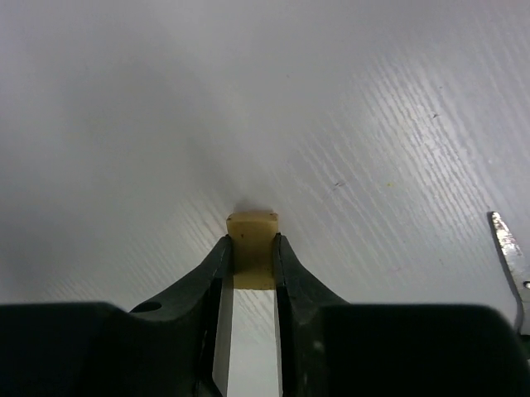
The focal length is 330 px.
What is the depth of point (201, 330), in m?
0.067
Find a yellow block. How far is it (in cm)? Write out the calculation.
Pixel: (252, 229)
Edges: (252, 212), (252, 289)
Size in the image = 289 - 212 = 77 px
Actual size ~ 3.4 cm
Distance from the camera = focal length * actual size / size in the image = 330 * 3.4 / 77 = 14.6 cm
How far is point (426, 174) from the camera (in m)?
0.142
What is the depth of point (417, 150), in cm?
14.0
